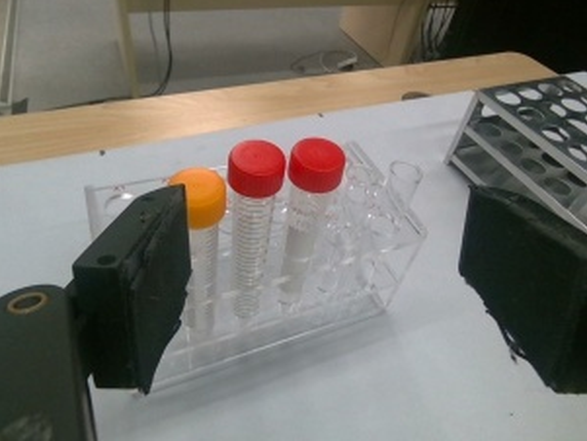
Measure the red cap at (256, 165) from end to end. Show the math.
Actual size ≈ 2.1 cm
Edge pixels: (256, 141), (256, 198)
Size in pixels = 198 − 141 = 57 px
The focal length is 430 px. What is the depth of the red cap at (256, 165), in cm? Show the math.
Depth = focal length × actual size / size in pixels = 430 × 2.1 / 57 = 15.8 cm
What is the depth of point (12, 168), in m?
0.314
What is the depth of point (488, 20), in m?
1.353
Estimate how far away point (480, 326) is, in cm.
26.2
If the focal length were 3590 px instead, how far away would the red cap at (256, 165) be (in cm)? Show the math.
Depth = focal length × actual size / size in pixels = 3590 × 2.1 / 57 = 132.3 cm
